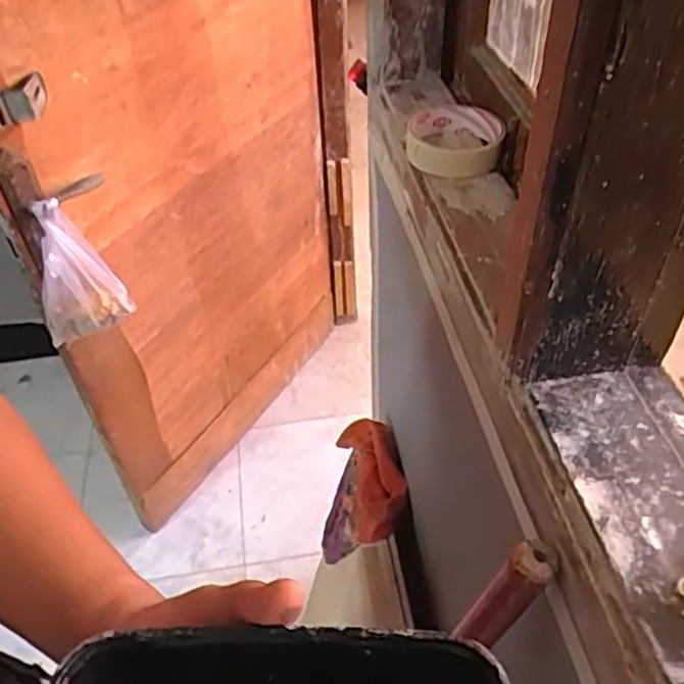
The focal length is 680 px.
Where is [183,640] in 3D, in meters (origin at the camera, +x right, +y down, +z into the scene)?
(-0.061, 0.114, 0.259)

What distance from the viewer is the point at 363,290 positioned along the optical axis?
6.945 feet

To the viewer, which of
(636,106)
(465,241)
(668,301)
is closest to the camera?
(636,106)

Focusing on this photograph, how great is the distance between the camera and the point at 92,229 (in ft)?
3.724

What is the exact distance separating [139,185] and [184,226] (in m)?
0.170

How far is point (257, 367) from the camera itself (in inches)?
67.50

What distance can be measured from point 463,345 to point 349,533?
1.614ft

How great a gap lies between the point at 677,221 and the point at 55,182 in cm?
90.9

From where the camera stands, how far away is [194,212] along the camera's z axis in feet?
4.398

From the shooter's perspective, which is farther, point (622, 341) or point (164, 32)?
point (164, 32)

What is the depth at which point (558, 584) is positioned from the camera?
35.8 cm

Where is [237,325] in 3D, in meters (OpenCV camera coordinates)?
(-0.250, -0.040, 1.614)

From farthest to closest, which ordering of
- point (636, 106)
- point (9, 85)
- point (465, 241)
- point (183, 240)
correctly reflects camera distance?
point (183, 240) > point (9, 85) > point (465, 241) > point (636, 106)

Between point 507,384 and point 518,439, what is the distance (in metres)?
0.034

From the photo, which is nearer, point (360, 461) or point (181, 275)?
point (360, 461)

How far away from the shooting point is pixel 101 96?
105.0 centimetres

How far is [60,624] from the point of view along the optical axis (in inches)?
13.67

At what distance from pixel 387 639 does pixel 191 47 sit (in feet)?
3.588

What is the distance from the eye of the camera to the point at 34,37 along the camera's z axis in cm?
90.2

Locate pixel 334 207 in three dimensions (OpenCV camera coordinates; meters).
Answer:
(-0.020, -0.353, 1.774)

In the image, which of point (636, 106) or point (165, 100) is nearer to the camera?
point (636, 106)

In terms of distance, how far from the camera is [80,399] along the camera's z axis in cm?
122.6

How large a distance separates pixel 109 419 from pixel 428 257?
3.022 ft
